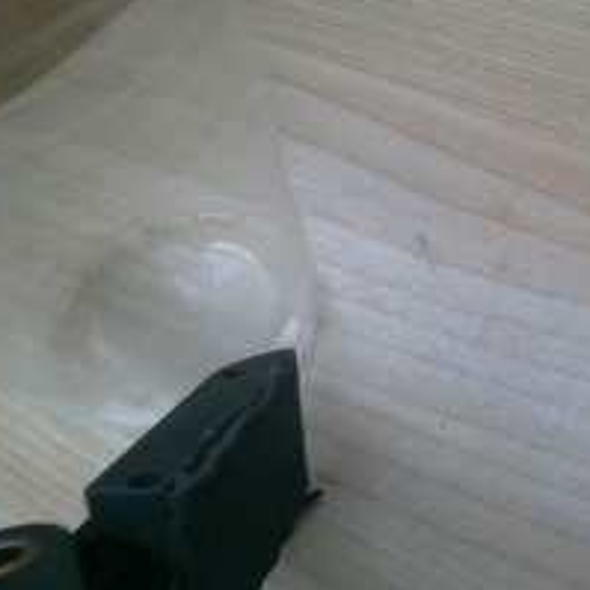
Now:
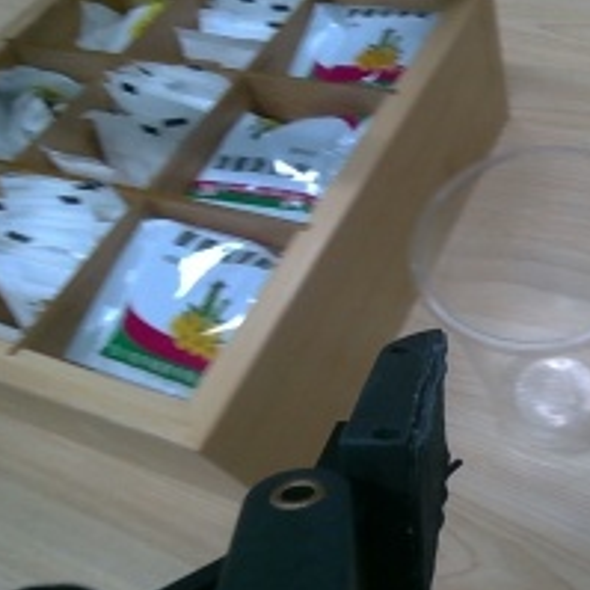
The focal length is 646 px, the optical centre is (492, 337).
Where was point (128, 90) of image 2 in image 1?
out of view
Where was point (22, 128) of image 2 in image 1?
out of view
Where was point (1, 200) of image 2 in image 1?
out of view
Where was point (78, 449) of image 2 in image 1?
out of view
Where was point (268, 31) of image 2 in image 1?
out of view
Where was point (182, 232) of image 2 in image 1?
out of view
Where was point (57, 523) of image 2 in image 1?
out of view
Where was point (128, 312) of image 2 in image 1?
out of view
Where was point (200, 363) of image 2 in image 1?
out of view
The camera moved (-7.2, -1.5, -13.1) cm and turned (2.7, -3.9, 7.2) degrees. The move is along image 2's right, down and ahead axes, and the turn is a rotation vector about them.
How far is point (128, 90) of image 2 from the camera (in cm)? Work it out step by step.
In image 1: out of view, so can't triangulate
Estimated depth ≈ 26.6 cm
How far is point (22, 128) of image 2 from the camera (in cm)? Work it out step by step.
In image 1: out of view, so can't triangulate
Estimated depth ≈ 27.0 cm
